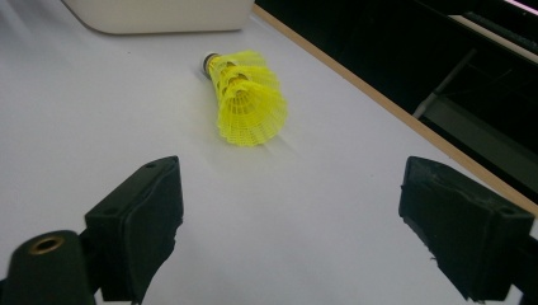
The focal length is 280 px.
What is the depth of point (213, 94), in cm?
30.2
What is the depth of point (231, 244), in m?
0.19
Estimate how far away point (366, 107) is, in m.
0.41
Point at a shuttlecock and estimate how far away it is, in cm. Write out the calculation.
Position in the image: (253, 104)
Edges: (237, 54), (258, 143)
Span in the image = sqrt((258 - 237)^2 + (143 - 54)^2) = 91 px
True span: about 9.4 cm
Depth = focal length * true span / span in the image = 280 * 9.4 / 91 = 28.9 cm
